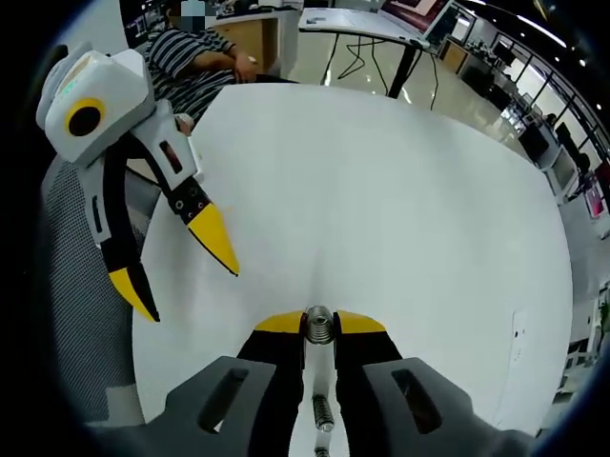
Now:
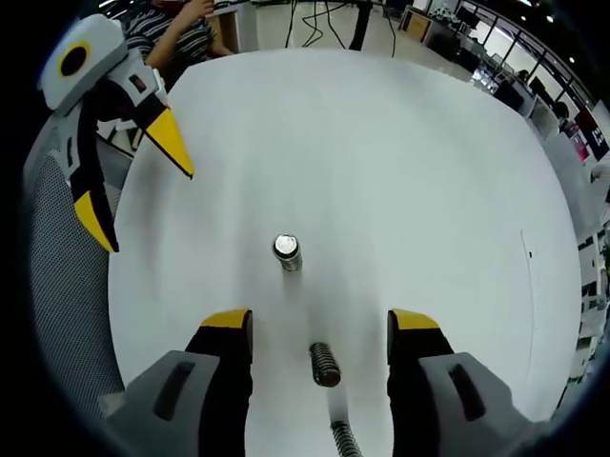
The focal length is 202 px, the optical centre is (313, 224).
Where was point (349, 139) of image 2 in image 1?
[377, 221]
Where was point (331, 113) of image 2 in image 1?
[364, 187]
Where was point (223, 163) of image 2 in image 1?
[256, 229]
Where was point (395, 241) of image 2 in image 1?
[395, 325]
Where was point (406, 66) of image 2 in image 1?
[443, 120]
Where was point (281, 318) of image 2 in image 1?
hidden
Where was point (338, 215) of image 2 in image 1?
[354, 301]
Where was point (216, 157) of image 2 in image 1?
[249, 220]
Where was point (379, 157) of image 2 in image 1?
[401, 244]
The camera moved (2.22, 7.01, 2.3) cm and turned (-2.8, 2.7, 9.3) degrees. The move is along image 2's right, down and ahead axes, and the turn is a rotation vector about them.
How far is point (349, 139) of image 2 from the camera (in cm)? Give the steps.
Match in image 1: (377, 221)
Lens distortion: too large to triangulate
Depth ≈ 21.1 cm
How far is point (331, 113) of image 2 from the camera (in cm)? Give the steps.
Match in image 1: (364, 187)
Lens distortion: too large to triangulate
Depth ≈ 22.6 cm
